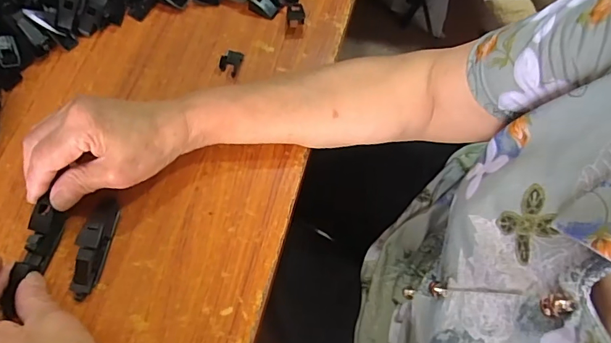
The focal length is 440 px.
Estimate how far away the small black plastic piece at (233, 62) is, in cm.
42.7
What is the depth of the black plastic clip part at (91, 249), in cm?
34.9
